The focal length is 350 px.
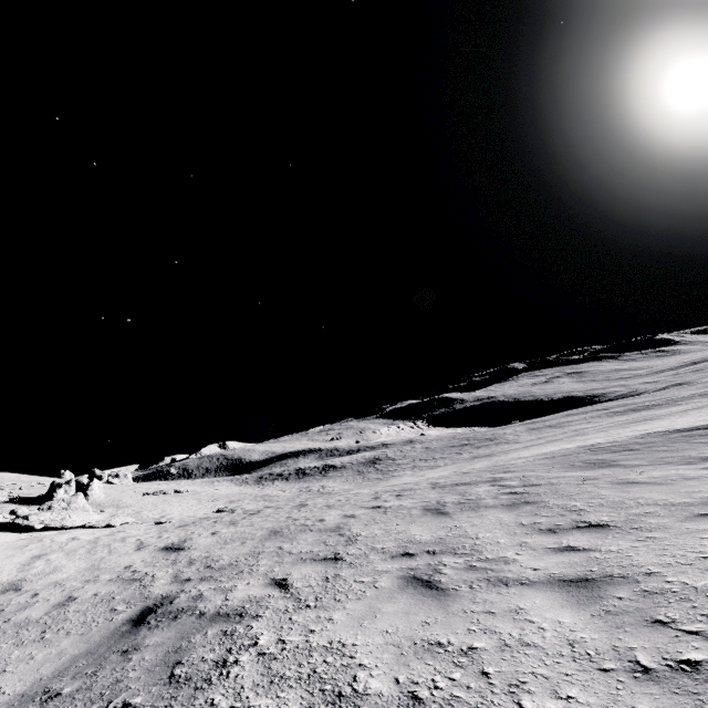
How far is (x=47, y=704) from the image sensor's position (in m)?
3.41

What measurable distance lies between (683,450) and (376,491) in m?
10.3

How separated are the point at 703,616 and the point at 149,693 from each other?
436 cm

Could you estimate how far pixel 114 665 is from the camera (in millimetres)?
3805

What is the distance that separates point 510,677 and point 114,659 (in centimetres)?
425

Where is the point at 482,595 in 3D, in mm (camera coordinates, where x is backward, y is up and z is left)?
(-3652, -2494, -1330)

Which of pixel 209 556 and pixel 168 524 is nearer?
pixel 209 556

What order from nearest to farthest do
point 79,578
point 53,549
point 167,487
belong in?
point 79,578, point 53,549, point 167,487

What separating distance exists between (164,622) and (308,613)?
2177 mm

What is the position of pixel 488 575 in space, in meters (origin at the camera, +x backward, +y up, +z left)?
(-4.19, -2.62, -1.59)

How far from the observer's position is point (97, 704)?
10.2ft

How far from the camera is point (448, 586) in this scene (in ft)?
13.3

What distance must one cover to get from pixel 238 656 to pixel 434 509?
5968 mm

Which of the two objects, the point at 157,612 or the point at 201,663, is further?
the point at 157,612

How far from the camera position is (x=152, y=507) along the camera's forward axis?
36688mm

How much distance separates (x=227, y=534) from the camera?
9.90 m

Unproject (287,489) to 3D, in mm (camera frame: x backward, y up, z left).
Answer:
(-50531, -19344, 9554)

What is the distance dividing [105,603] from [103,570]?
2.80m

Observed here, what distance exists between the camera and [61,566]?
875 cm

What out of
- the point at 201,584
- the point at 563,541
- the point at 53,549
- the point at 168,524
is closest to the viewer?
the point at 563,541

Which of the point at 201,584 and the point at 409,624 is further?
the point at 201,584

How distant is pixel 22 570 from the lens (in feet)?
28.2

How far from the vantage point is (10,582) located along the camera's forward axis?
7.84 metres
